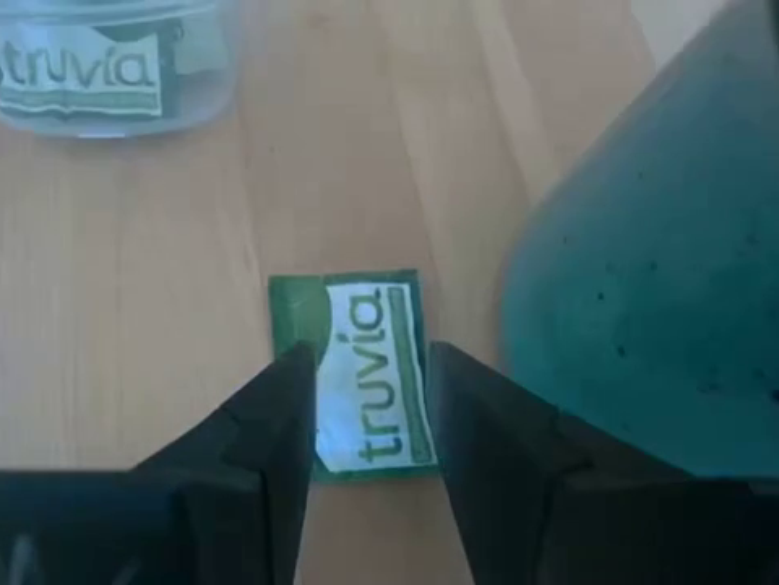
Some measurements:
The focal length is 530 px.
Lining the jaws up with the teal mug near column 659, row 293 requires a translation of 40mm to the right and 28mm up.
From the fingertips, the distance to the flat packet near column 354, row 374 comes to 21mm.
